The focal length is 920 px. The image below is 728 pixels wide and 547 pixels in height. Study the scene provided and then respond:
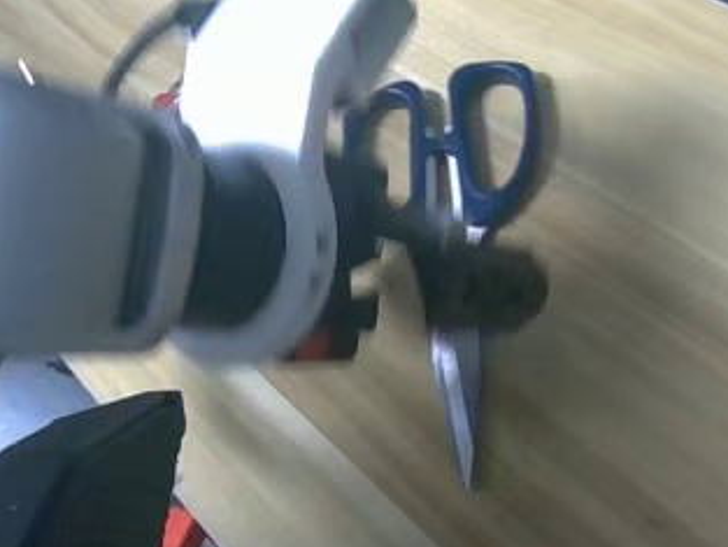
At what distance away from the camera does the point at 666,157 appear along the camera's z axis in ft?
1.105

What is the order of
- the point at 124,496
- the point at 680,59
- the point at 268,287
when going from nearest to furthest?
the point at 124,496 → the point at 268,287 → the point at 680,59

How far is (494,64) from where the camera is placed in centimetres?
37.7

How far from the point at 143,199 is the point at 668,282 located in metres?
0.194

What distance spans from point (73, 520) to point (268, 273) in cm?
15.2

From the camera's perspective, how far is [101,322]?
18.9 cm

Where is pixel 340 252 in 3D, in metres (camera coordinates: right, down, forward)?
(-0.006, -0.005, 0.242)

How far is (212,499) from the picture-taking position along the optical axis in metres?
0.336

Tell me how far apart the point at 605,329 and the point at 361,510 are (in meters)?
0.105

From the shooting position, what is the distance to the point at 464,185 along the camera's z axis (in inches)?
14.02

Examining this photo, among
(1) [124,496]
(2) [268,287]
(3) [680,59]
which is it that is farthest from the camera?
(3) [680,59]

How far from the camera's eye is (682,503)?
0.914 feet

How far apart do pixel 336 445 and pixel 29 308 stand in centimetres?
17.1

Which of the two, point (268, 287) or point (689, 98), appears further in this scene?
point (689, 98)

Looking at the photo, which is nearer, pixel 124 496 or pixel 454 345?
pixel 124 496

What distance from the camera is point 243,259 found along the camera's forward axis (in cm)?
21.9

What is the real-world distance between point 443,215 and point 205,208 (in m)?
0.162

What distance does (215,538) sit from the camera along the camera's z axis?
329 mm

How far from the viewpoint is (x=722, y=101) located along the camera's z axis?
1.112 feet

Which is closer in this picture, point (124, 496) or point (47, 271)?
point (124, 496)

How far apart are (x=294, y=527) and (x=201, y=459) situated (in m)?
0.049

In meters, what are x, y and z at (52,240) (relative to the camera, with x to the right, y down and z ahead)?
(-0.059, -0.006, 0.176)

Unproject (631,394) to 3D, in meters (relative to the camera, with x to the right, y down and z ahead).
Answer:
(0.089, 0.040, 0.300)
